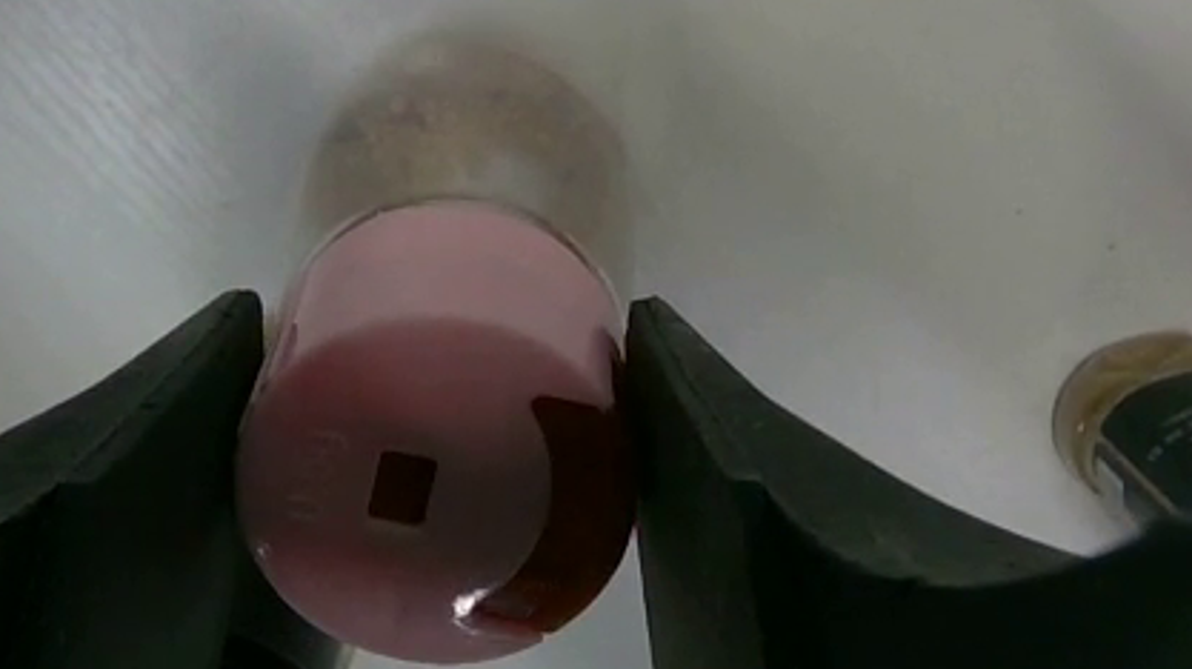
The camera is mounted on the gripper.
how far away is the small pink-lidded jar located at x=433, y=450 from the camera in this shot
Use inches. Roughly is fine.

5 inches

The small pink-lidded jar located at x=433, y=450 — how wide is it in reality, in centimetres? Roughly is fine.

4 centimetres

